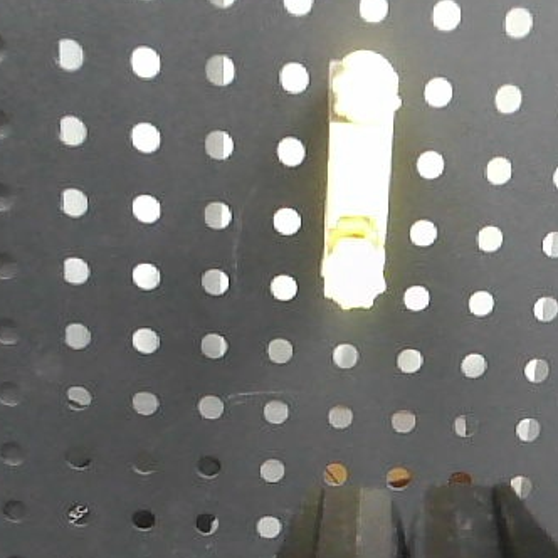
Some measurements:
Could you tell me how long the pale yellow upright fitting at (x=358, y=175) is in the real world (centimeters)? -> 5.5 centimeters
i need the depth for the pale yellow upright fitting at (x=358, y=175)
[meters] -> 0.178 meters
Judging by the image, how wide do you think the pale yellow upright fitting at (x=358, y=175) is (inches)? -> 0.6 inches
